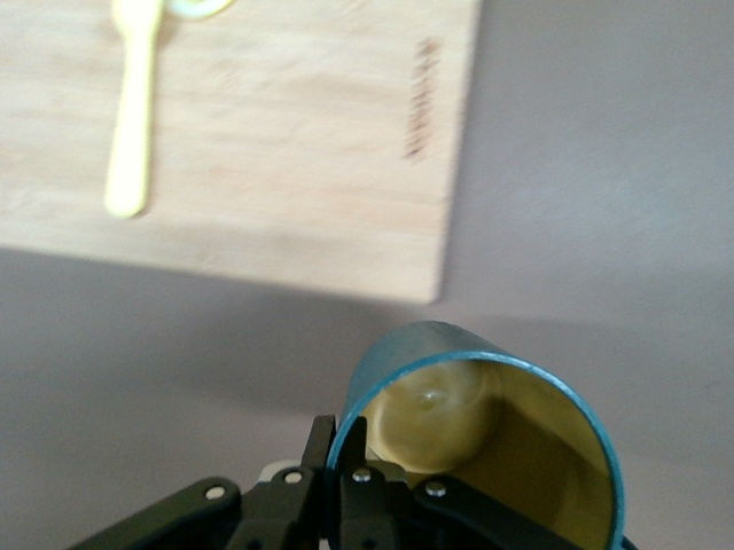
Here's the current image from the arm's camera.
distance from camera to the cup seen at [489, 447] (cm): 20.4
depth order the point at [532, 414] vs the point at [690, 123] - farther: point at [690, 123]
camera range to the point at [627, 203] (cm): 26.9
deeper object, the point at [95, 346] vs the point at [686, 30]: point at [95, 346]
